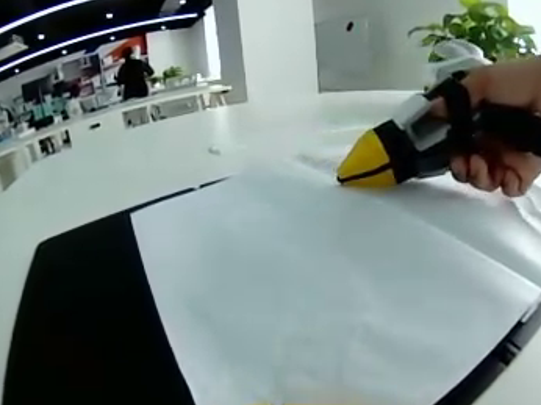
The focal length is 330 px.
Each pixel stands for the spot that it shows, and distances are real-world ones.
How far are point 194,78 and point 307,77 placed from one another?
81.76 inches

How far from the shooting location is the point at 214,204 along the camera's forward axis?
301 mm

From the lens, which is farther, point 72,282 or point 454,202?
point 454,202

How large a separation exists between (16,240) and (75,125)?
204.7cm

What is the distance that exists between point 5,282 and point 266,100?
0.944 metres

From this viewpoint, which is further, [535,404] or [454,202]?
[454,202]

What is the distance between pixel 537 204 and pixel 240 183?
0.292m

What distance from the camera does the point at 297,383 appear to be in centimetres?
12.1

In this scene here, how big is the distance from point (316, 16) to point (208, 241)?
13.181ft

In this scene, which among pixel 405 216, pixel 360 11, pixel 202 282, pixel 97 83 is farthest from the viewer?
pixel 97 83

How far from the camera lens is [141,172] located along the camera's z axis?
449mm

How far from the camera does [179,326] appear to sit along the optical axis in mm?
162

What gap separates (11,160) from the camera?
2294 mm

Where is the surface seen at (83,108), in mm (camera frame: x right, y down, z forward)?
(-1878, -1030, 2886)

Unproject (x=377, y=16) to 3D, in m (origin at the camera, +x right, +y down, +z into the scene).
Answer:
(1.022, -1.892, 2.776)

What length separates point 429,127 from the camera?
0.238m

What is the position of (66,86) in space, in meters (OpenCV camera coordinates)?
(-3.029, -1.882, 4.075)

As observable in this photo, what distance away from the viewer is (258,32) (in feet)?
8.590

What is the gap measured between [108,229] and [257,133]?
35.6cm

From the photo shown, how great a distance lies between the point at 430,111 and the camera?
0.234m

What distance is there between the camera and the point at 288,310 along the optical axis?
0.163 metres

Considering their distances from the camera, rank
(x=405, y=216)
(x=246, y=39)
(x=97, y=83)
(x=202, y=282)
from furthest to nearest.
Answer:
(x=97, y=83) → (x=246, y=39) → (x=405, y=216) → (x=202, y=282)

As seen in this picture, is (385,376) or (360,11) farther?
(360,11)
